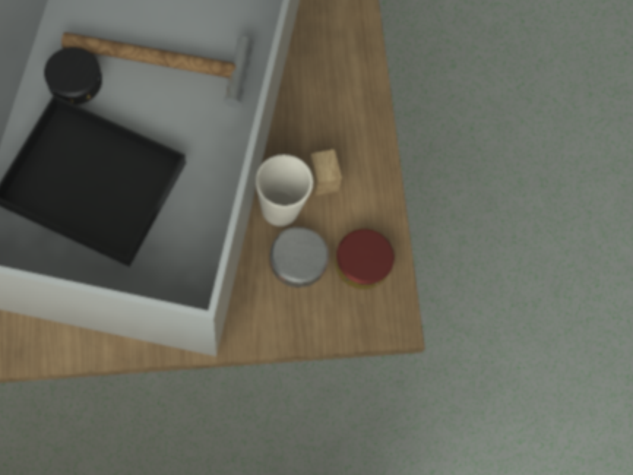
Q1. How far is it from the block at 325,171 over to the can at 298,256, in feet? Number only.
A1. 0.4

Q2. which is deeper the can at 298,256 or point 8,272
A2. can at 298,256

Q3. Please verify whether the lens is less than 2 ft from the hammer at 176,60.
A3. Nope.

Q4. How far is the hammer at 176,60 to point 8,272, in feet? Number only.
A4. 1.6

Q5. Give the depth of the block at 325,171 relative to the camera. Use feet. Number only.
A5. 4.3

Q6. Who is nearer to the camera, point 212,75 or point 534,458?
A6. point 212,75

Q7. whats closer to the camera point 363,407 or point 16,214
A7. point 16,214

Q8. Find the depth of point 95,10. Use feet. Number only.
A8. 4.7

